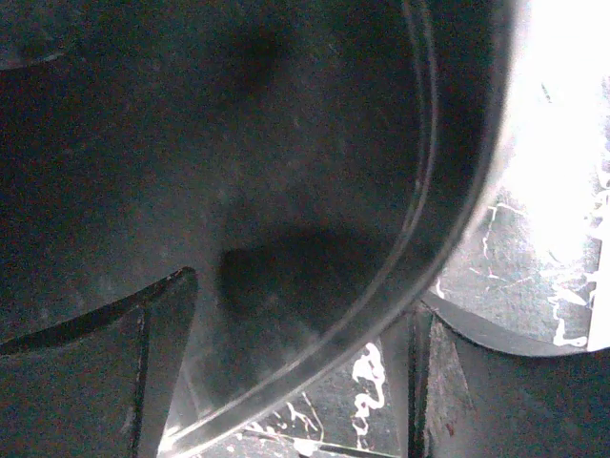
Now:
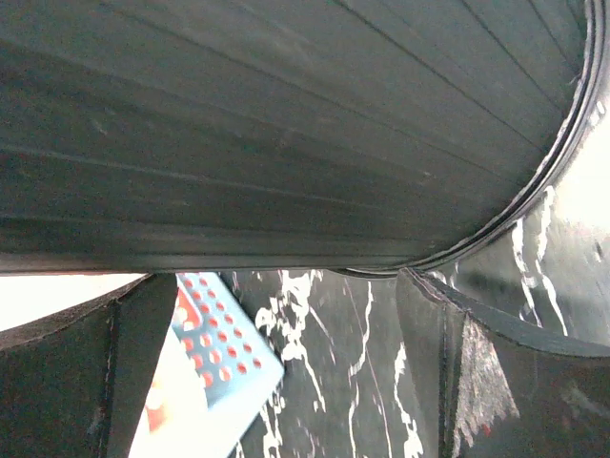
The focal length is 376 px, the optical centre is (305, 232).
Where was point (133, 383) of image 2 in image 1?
on the gripper
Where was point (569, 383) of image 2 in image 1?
on the gripper
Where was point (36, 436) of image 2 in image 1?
on the gripper
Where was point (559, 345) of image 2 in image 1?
on the gripper
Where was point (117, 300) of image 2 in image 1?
on the gripper
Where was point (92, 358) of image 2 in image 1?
on the gripper
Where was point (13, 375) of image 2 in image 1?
on the gripper
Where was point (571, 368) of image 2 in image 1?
on the gripper
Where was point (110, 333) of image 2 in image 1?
on the gripper
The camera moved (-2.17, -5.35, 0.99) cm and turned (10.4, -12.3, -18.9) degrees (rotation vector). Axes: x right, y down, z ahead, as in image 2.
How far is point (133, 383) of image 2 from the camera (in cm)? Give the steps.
In image 1: it moves with the camera, so can't triangulate
Depth by eye ≈ 10.8 cm
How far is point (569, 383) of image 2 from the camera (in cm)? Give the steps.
In image 1: it moves with the camera, so can't triangulate
Depth by eye ≈ 5.5 cm
